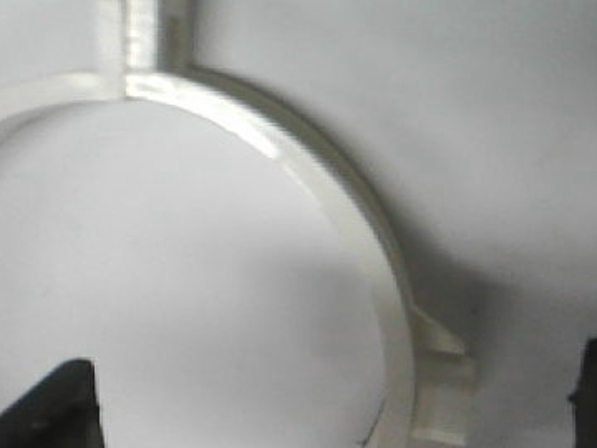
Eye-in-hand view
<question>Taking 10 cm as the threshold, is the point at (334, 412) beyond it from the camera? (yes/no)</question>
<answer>yes</answer>
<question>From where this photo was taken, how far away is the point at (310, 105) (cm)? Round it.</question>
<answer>roughly 17 cm</answer>
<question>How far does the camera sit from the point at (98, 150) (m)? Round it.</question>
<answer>roughly 0.18 m</answer>
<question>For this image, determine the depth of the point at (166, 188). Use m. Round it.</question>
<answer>roughly 0.18 m</answer>
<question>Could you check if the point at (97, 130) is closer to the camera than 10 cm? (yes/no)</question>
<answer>no</answer>
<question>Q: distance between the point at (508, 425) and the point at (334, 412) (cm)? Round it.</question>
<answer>roughly 4 cm</answer>
